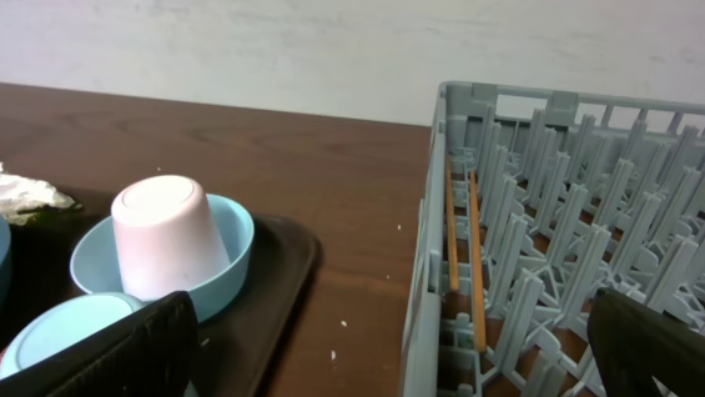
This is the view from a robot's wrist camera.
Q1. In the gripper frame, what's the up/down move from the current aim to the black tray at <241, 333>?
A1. down: 144 millimetres

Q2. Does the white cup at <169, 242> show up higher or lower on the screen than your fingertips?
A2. higher

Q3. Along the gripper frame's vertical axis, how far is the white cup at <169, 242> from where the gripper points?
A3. down: 71 millimetres

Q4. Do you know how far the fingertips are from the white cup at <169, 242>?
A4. around 207 millimetres

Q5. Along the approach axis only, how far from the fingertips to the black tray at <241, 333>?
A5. around 137 millimetres

